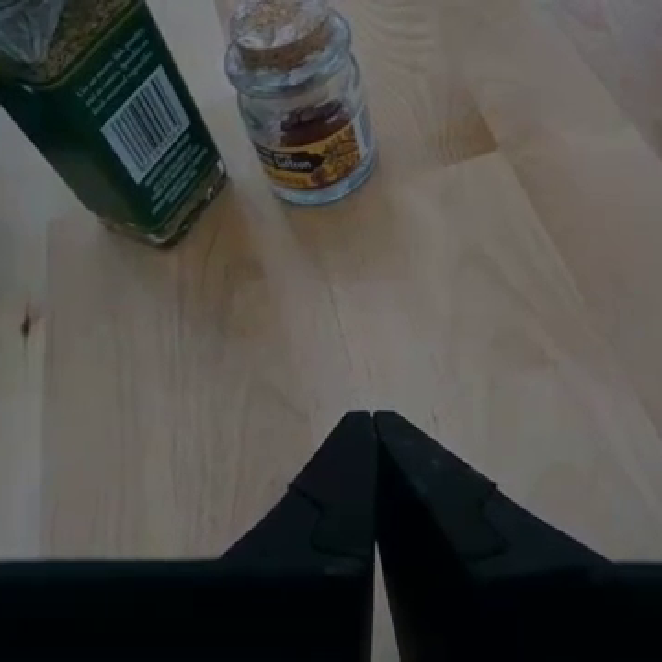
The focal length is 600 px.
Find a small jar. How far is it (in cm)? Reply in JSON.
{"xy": [293, 67], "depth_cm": 17.4}
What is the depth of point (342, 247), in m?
0.20
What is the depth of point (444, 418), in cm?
16.5
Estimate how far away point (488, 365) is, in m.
0.17
